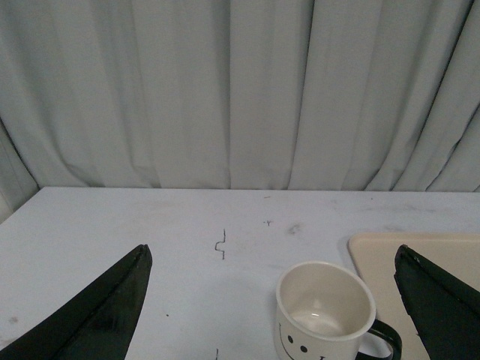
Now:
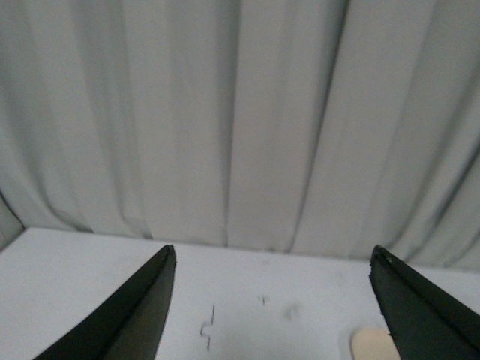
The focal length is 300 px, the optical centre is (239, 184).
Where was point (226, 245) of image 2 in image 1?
[230, 187]
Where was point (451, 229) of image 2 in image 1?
[428, 149]
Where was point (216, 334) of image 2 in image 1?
[229, 248]
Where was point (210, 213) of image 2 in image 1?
[213, 151]
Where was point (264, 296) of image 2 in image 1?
[268, 220]
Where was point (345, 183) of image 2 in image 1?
[331, 108]
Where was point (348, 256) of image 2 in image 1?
[340, 186]
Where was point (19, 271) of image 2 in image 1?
[41, 220]
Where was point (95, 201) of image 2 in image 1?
[107, 148]
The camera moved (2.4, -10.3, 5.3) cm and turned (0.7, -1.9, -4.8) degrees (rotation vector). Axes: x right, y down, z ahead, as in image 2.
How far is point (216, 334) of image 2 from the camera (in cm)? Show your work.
Same point in image 1: (229, 248)
Lens distortion: small
Without the rotation = (229, 248) rotated by (-0.7, 1.9, 4.8) degrees = (233, 251)
Parallax in y = 251 − 334 = -83 px
Pixels from centre = 251 − 184 = 67 px
Depth = (focal length × move down − pixels from centre × move ahead) ÷ parallax = (300 × (-10.3) − 67 × 5.3) ÷ (-83) = (-3090 − 355.1) ÷ (-83) = -3445.1 ÷ (-83) = 41.5 cm
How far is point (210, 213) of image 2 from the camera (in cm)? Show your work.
Same point in image 1: (213, 151)
Lens distortion: small
Without the rotation = (213, 151) rotated by (-0.7, 1.9, 4.8) degrees = (226, 153)
Parallax in y = 153 − 213 = -60 px
Pixels from centre = 153 − 184 = -31 px
Depth = (focal length × move down − pixels from centre × move ahead) ÷ parallax = (300 × (-10.3) − (-31) × 5.3) ÷ (-60) = (-3090 − (-164.3)) ÷ (-60) = -2925.7 ÷ (-60) = 48.8 cm
